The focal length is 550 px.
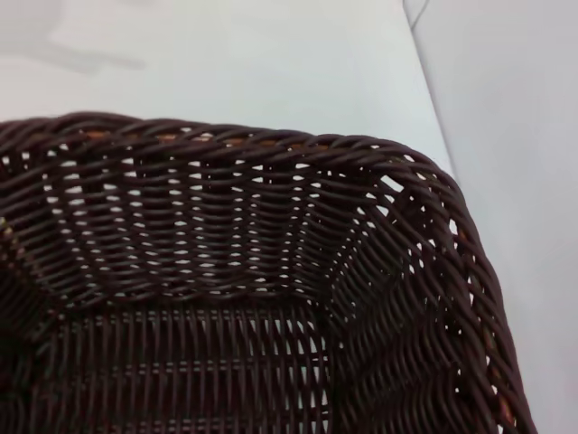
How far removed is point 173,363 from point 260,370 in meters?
0.048

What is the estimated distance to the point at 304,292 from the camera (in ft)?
1.058

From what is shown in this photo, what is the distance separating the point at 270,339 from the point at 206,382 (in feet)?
0.141

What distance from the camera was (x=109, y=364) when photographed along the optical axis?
291 millimetres

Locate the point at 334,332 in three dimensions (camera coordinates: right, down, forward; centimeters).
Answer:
(2.3, 6.5, 31.4)

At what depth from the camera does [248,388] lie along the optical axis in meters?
0.300

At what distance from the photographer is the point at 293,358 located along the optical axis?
313 mm

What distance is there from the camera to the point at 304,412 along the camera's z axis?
0.300 meters

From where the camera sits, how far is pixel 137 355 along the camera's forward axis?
0.296 m

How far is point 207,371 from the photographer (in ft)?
0.985

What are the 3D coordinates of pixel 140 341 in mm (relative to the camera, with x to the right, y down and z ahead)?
(-84, 67, 300)

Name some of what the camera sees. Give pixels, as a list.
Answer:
- basket [270,270]

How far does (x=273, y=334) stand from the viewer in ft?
1.043

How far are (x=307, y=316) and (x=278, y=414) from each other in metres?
0.058

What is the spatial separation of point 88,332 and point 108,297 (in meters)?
0.021
